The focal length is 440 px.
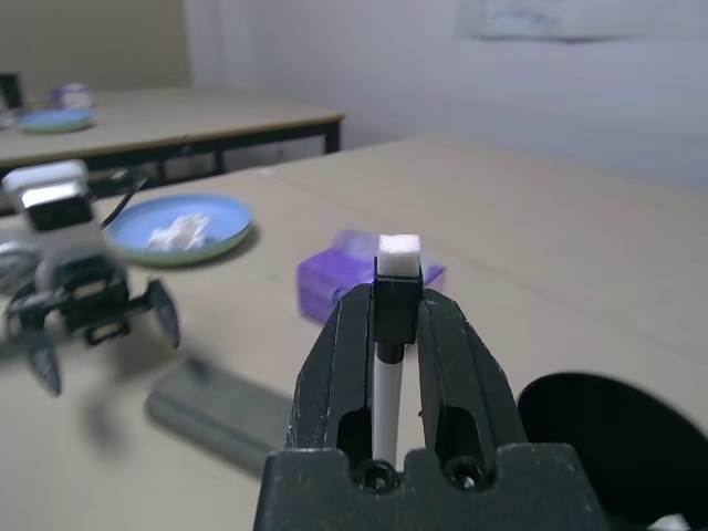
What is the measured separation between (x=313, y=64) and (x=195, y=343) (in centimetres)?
215.5

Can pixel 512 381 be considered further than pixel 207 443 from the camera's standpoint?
Yes

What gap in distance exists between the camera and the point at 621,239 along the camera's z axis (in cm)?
66.5

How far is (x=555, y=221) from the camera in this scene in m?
0.725

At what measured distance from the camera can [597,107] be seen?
136.5 centimetres

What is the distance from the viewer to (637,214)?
2.517 ft

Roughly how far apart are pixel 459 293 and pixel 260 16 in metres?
2.492

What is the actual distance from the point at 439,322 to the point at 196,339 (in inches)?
14.63

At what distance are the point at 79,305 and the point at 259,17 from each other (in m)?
2.579

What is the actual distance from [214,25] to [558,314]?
107.29 inches

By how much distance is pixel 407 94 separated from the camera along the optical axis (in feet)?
6.220

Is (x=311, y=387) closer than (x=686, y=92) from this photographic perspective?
Yes

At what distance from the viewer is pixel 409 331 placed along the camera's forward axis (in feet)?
0.394

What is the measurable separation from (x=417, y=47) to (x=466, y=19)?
24.0 centimetres

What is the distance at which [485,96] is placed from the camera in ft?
5.368

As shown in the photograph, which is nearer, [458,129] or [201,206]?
[201,206]

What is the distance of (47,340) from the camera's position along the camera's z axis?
293 millimetres

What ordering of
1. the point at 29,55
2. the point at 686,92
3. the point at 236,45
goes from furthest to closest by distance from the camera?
the point at 236,45
the point at 29,55
the point at 686,92

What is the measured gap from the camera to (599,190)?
34.72 inches

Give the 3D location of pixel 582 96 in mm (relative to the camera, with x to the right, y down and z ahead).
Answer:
(759, -534, 1391)

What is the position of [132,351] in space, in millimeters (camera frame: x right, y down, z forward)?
(-202, 83, 408)

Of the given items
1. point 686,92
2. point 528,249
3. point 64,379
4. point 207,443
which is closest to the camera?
point 207,443

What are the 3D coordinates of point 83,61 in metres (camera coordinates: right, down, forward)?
(-1.358, -1.039, 2.234)
